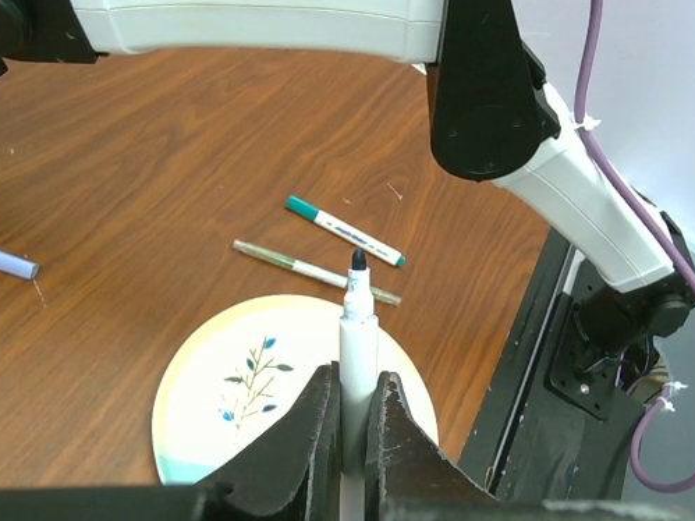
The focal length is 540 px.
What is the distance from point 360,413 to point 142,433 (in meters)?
0.286

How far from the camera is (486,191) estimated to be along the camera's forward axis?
0.635 meters

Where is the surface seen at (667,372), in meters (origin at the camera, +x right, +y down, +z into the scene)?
(0.348, 0.121, 0.556)

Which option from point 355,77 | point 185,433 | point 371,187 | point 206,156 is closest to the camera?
point 185,433

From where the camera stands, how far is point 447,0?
25.0cm

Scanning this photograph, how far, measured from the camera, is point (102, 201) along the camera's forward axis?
0.451 m

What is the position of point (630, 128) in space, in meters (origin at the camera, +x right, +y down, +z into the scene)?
(0.373, -0.174, 0.697)

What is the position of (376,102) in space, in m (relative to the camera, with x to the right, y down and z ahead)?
(0.036, -0.187, 0.655)

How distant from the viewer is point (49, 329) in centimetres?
38.1

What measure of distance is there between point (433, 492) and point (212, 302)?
37.8 centimetres

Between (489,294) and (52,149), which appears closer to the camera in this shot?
(52,149)

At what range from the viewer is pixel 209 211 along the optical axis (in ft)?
1.582

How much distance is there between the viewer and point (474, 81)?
10.90 inches

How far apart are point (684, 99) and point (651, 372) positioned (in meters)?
0.343

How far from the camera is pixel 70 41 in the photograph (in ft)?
0.944

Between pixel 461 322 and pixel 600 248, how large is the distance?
0.153 m

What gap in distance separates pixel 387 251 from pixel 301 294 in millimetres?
98

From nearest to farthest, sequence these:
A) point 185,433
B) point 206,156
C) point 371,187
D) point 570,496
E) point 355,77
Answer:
point 185,433 < point 570,496 < point 206,156 < point 371,187 < point 355,77

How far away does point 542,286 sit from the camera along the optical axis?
1.902ft

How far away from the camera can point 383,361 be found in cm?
44.1

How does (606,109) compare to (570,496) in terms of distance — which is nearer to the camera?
(570,496)

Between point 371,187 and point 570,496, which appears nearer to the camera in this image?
point 570,496

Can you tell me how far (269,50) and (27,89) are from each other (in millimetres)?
254
